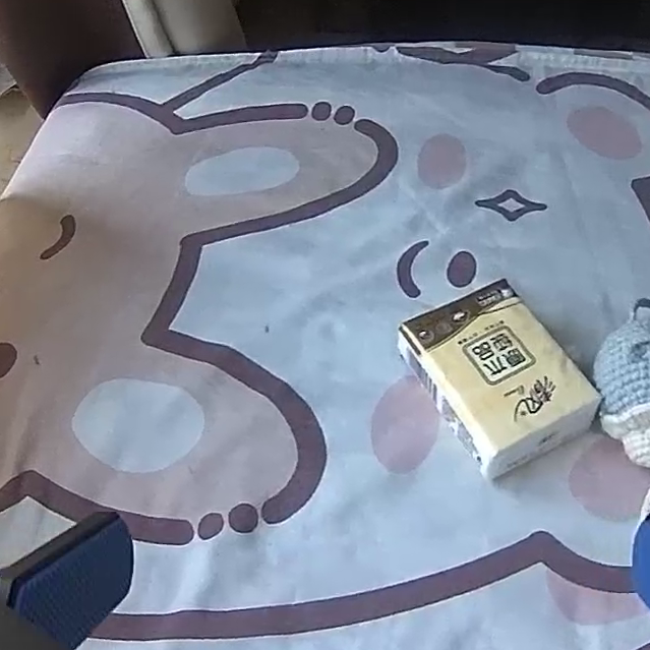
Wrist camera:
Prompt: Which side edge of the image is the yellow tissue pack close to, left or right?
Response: Right

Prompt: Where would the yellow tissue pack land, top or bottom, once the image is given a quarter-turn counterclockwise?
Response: Top

